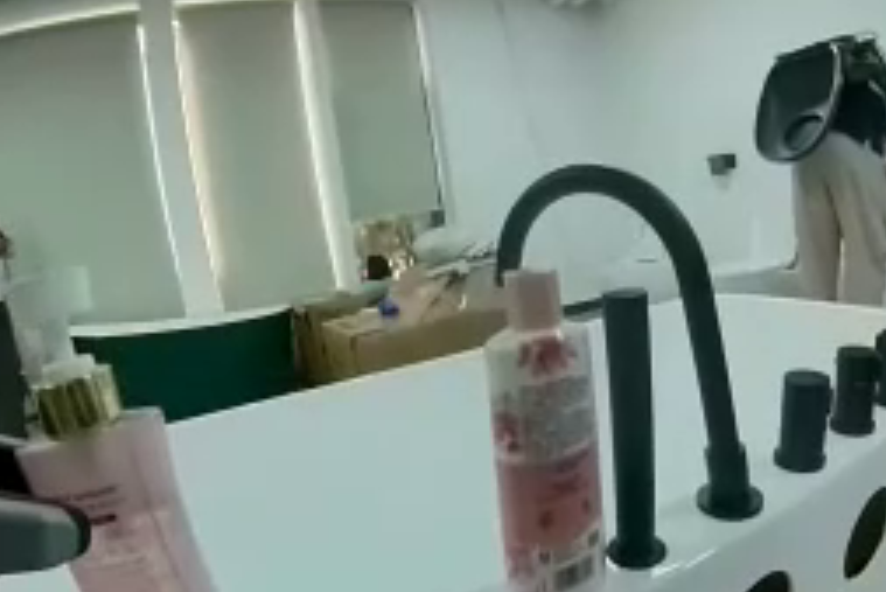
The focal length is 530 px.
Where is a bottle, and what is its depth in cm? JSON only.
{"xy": [541, 359], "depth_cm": 26.4}
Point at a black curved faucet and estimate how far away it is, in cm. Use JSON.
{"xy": [726, 495], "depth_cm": 36.4}
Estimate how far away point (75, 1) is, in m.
2.158
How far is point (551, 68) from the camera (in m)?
3.454
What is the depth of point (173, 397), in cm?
223.5
